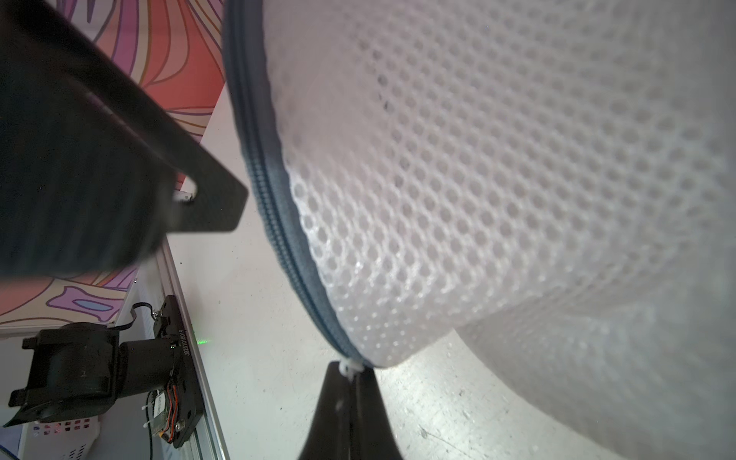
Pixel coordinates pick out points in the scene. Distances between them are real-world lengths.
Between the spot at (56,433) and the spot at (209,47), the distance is 28.9 in.
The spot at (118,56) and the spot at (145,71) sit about 1.3 in from each other.
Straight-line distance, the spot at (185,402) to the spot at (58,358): 5.4 in.
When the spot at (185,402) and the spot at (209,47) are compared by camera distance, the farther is the spot at (209,47).
